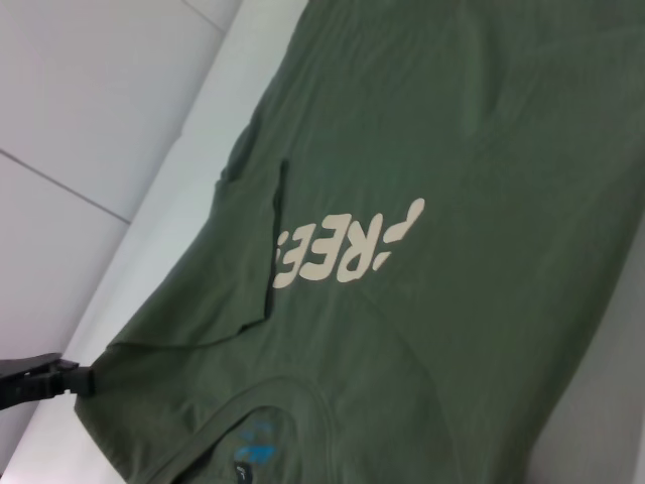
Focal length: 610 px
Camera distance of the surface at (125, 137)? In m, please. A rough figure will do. About 0.98 m.
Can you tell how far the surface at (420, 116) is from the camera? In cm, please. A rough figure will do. About 43 cm.
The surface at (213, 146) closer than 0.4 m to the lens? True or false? False.
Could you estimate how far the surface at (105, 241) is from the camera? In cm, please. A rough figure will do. About 95 cm.
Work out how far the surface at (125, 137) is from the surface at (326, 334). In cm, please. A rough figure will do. About 71 cm.
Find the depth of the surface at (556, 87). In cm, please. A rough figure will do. About 34 cm.
